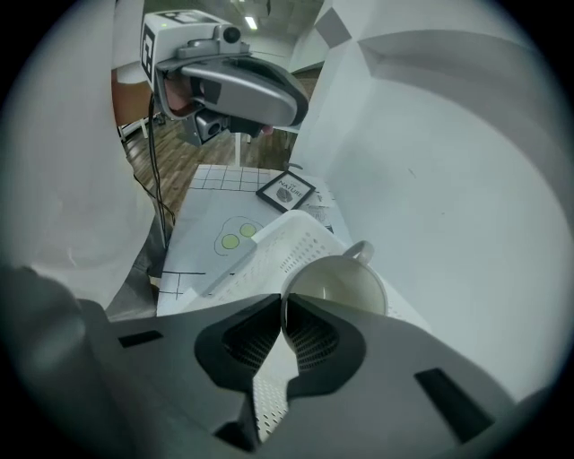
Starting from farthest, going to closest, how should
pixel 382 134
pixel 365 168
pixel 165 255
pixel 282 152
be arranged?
pixel 282 152 > pixel 365 168 > pixel 382 134 > pixel 165 255

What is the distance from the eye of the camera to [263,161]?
191.7cm

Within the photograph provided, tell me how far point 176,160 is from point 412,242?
7.965ft

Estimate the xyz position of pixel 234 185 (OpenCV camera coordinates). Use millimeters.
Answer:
(-193, -159, 466)

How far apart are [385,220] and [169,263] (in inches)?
27.89

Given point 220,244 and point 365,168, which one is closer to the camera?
point 220,244

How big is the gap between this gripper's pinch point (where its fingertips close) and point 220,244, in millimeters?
290

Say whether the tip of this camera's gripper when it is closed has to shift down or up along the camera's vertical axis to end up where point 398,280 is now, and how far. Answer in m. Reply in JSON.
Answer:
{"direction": "down", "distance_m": 0.123}

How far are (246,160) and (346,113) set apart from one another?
61.64 inches

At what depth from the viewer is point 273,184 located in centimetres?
49.3

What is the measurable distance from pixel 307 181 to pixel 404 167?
0.391 meters

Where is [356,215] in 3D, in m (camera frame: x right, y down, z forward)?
(0.346, -0.063, 0.623)

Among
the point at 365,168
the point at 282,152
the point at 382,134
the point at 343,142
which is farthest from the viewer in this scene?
the point at 282,152

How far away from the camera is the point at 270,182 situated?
1.610ft

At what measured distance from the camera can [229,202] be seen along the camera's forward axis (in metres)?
0.421

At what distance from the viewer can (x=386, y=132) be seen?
0.421m

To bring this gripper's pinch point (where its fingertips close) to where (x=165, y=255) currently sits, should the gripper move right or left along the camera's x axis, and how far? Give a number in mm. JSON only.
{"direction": "left", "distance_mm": 309}

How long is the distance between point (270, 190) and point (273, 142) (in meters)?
2.492

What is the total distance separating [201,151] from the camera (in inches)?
65.11

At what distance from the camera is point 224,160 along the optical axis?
5.501ft

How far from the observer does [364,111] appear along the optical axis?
0.522 meters

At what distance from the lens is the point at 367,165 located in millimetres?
554

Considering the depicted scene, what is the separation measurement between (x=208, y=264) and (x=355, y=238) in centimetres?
61.5

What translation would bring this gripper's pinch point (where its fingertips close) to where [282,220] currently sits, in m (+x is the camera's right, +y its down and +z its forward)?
(0.002, -0.063, 0.081)

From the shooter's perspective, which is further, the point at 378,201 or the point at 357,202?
the point at 357,202

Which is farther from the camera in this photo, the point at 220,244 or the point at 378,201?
the point at 378,201

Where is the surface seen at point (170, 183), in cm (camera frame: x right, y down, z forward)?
(-133.4, -51.7, 122.4)
